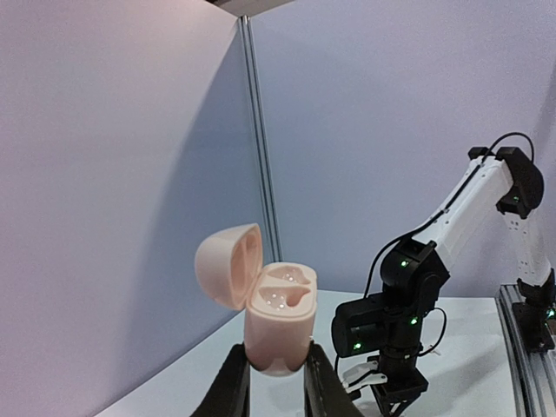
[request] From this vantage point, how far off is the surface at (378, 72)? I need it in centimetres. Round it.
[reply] The camera is 74 cm from the surface at (378, 72).
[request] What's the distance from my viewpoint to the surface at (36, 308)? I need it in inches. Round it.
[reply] Close to 14 in.
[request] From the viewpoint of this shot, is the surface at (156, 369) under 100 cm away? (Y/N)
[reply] Y
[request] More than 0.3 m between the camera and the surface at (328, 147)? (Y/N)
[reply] Y
